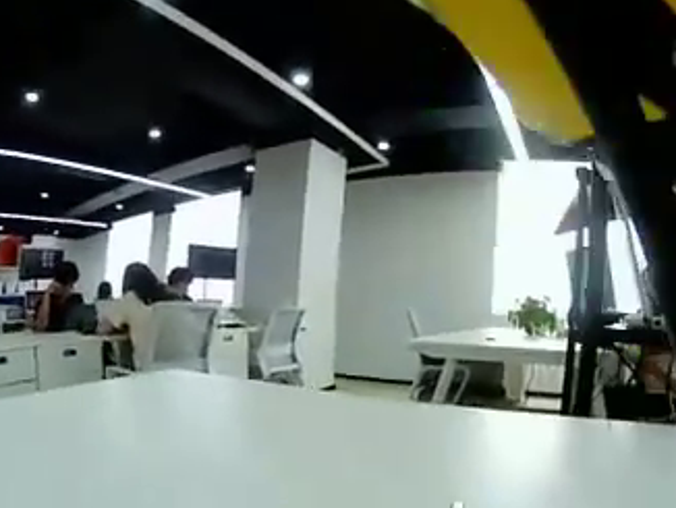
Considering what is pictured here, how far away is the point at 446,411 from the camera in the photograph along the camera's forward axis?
588mm

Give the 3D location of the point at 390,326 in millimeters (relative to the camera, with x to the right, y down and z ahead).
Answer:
(620, 849, 5049)

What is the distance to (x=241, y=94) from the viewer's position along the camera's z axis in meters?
3.93

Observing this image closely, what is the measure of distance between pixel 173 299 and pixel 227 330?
0.72m

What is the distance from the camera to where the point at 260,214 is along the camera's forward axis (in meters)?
4.54

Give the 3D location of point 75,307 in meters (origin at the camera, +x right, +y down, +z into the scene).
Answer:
(-1.893, 0.243, 2.703)

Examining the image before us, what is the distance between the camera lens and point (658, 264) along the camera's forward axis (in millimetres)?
55

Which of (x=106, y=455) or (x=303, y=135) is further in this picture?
(x=303, y=135)

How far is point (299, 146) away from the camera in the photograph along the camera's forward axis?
4367mm

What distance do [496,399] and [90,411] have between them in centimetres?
233.7

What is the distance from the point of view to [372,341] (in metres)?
5.14

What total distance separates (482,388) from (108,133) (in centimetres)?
463.4

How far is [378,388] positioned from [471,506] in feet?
14.53

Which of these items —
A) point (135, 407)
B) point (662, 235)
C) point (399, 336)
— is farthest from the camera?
point (399, 336)

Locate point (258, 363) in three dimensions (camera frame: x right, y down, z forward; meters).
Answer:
(-0.607, 0.777, 3.136)

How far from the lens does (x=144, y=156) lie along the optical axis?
16.980ft

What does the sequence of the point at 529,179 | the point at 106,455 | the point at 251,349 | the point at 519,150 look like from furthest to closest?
the point at 529,179
the point at 519,150
the point at 251,349
the point at 106,455

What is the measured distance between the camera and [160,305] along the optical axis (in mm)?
1931

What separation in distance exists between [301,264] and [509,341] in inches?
94.18

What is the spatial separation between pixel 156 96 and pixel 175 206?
11.386 feet

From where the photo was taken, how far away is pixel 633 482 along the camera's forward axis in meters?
0.28

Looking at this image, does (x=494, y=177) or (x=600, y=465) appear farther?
(x=494, y=177)

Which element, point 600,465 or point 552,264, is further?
point 552,264
